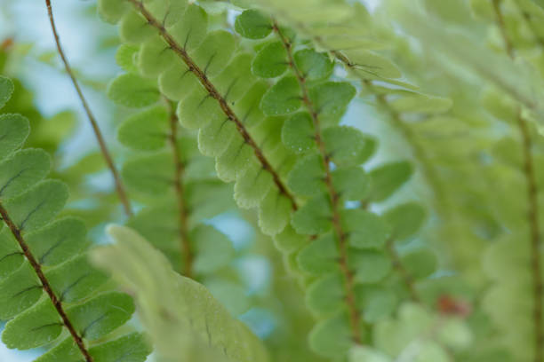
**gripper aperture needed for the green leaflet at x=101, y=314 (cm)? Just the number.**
0.9

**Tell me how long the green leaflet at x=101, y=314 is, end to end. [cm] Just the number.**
1.4

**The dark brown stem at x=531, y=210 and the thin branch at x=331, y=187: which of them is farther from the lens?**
dark brown stem

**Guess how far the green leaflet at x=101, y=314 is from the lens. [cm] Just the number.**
20.0

